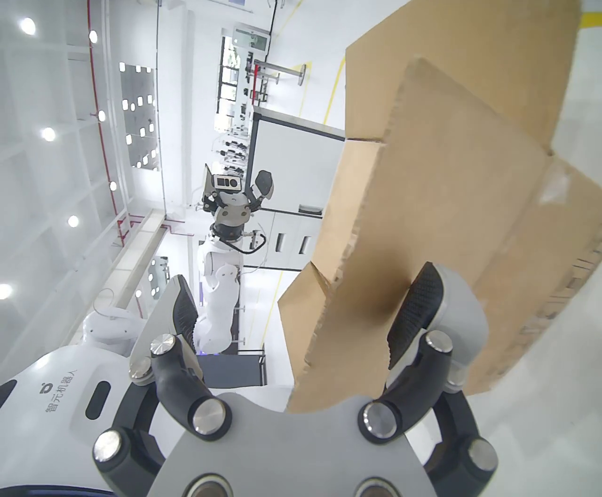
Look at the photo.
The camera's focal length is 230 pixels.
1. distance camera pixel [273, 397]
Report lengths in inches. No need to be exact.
21 in
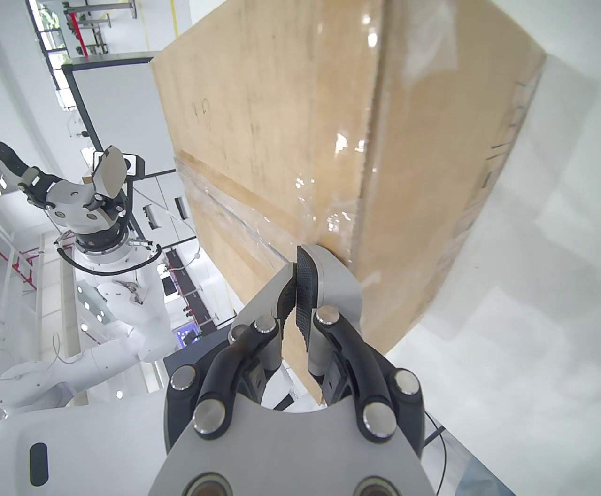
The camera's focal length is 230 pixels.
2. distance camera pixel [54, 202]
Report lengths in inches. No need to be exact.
10 in
